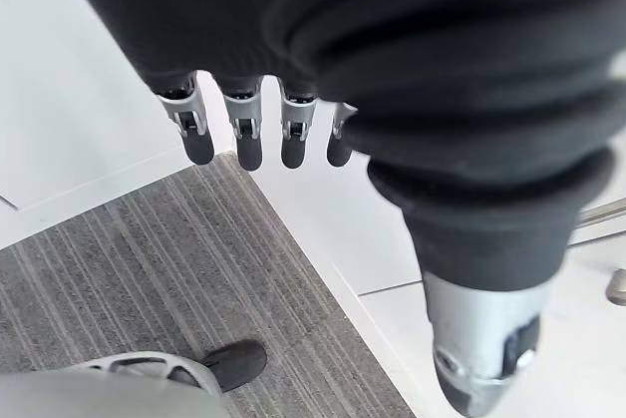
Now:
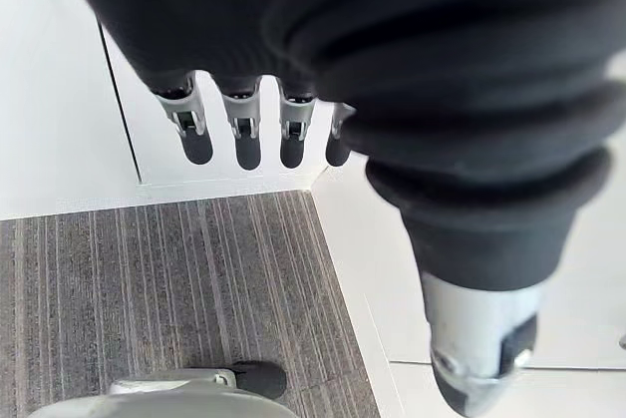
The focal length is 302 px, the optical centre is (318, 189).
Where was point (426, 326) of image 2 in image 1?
[375, 254]
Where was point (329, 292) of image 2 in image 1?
[285, 249]
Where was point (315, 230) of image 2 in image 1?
[252, 193]
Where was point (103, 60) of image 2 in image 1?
out of view
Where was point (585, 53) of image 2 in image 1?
on the gripper
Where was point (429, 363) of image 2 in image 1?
[388, 287]
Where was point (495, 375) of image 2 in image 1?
on the gripper
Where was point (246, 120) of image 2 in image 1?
on the gripper
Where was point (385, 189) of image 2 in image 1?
on the gripper
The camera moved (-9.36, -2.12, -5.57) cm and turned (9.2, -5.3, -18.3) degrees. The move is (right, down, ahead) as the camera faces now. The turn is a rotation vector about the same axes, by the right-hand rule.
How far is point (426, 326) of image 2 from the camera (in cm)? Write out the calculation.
In image 1: (375, 254)
Lens distortion: small
Without the rotation = (375, 254) rotated by (-9.2, 5.3, 18.3) degrees = (375, 329)
Parallax in x = 375 - 426 = -51 px
Pixels from centre = 375 - 318 = 57 px
Depth = (focal length * move right - pixels from centre * move ahead) / parallax = (302 * (-9.36) - 57 * (-5.57)) / (-51) = (-2826.72 - (-317.49)) / (-51) = -2509.23 / (-51) = 49.2 cm
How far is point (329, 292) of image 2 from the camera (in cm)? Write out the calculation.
In image 1: (285, 249)
Lens distortion: small
Without the rotation = (285, 249) rotated by (-9.2, 5.3, 18.3) degrees = (286, 290)
Parallax in x = 286 - 329 = -43 px
Pixels from centre = 286 - 318 = -32 px
Depth = (focal length * move right - pixels from centre * move ahead) / parallax = (302 * (-9.36) - (-32) * (-5.57)) / (-43) = (-2826.72 - 178.24) / (-43) = -3004.96 / (-43) = 69.9 cm
